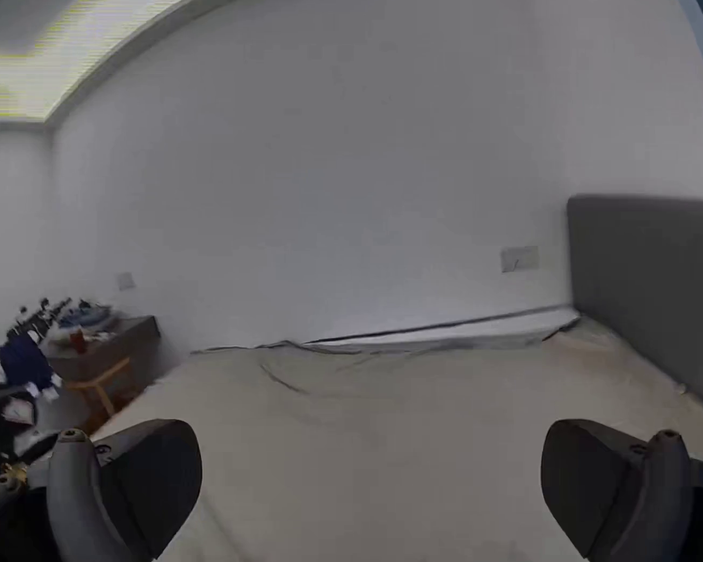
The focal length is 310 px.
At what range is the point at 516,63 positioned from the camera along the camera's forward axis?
943 millimetres

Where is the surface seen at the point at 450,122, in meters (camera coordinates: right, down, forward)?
(0.392, -0.645, 1.085)

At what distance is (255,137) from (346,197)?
1.689 ft

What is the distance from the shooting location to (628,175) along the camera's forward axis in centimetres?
93.9

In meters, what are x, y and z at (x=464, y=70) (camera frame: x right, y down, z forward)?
(0.454, -0.874, 1.007)

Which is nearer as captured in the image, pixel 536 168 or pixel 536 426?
pixel 536 426

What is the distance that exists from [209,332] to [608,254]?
1.874 meters

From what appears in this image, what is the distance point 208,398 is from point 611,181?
1930 millimetres

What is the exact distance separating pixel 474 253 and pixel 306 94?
100.0cm

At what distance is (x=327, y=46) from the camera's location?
3.562 feet

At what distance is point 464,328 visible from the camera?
123.9 centimetres

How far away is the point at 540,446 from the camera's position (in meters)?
0.531

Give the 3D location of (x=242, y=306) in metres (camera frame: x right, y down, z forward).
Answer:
(-0.548, 0.126, 1.474)

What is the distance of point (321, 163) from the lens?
1230 mm

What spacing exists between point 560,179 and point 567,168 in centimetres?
5.7

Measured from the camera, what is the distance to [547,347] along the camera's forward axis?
906 millimetres

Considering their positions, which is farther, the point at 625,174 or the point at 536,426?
the point at 625,174

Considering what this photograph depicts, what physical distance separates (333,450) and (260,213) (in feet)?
3.395

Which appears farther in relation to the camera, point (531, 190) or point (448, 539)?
point (531, 190)

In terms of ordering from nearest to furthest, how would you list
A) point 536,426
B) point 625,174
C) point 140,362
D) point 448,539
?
1. point 448,539
2. point 536,426
3. point 625,174
4. point 140,362

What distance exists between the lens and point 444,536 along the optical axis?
0.402m

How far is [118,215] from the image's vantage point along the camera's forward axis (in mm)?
1500

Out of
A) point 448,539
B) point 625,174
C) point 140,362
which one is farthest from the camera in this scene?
point 140,362
